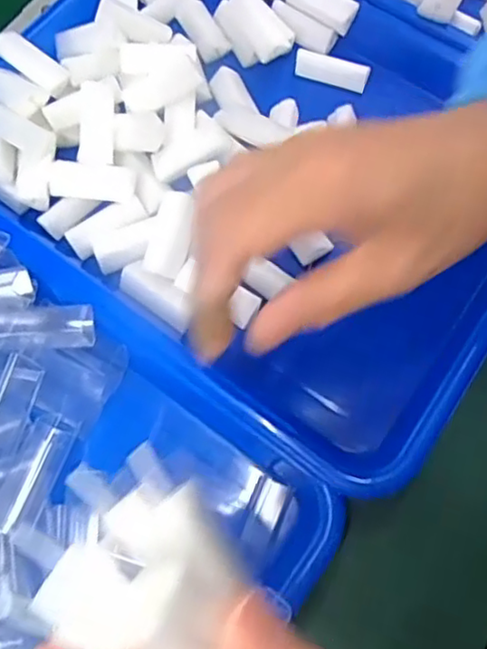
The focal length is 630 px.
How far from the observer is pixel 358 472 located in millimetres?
297

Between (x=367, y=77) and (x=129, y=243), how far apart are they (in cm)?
18.1

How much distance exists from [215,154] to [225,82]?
57mm

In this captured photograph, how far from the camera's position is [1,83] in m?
0.363

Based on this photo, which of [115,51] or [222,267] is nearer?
[222,267]

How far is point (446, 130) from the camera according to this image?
0.218m

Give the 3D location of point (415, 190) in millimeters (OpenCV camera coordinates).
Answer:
(58, -45, 206)

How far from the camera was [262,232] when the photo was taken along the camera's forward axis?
8.19 inches

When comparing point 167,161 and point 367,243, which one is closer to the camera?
point 367,243

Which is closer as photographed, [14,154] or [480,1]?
[14,154]

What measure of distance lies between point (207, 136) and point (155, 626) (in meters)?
0.267

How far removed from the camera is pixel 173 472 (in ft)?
1.083

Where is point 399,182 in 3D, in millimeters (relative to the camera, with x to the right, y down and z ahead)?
(52, -48, 204)

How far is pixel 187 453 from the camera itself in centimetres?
33.3

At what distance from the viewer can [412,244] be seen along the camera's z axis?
217 mm

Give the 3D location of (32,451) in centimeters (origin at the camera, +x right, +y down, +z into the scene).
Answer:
(-10.4, 6.1, 32.4)

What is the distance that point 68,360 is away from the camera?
0.332m

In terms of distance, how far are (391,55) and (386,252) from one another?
0.701 ft

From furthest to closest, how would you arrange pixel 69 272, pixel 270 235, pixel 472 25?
pixel 472 25 > pixel 69 272 > pixel 270 235

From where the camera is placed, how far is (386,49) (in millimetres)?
373

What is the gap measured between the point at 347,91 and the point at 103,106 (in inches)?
5.90

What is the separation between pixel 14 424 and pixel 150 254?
0.109 meters

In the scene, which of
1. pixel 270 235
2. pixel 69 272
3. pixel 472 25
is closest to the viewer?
pixel 270 235
